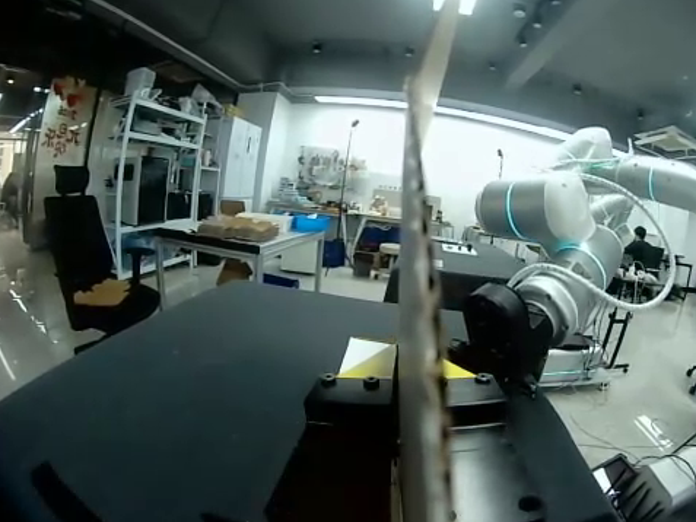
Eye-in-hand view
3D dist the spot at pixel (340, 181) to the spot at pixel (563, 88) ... 13.0 feet
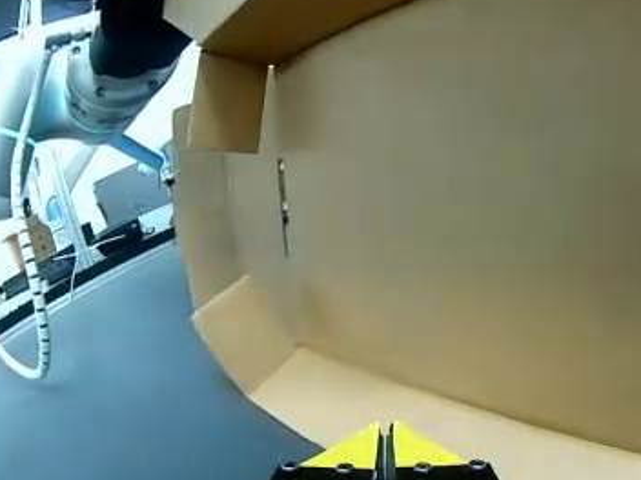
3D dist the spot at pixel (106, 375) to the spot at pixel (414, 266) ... 0.7 feet
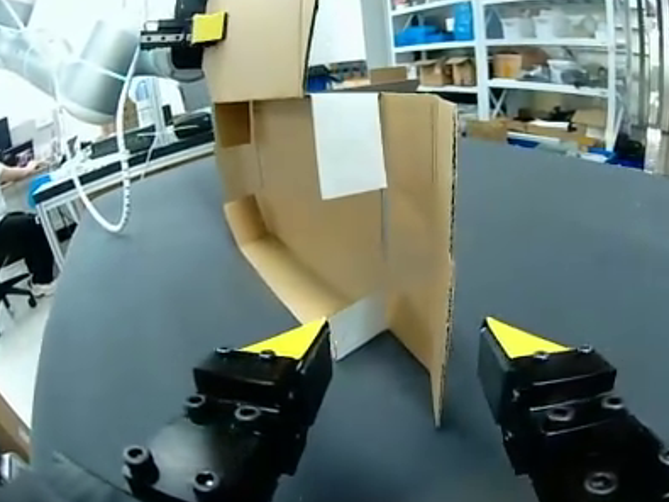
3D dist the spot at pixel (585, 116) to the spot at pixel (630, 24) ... 2.7 feet
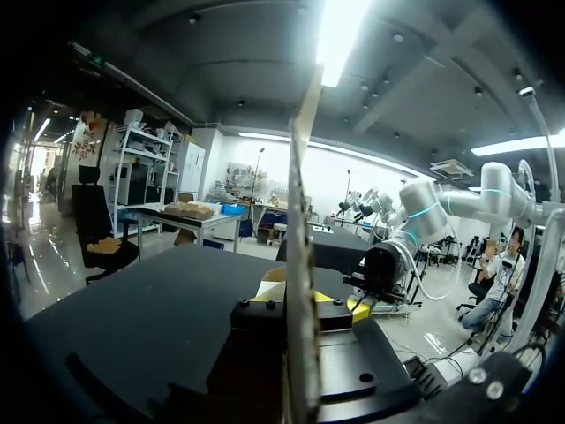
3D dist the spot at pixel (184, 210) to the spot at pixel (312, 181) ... 12.7 feet
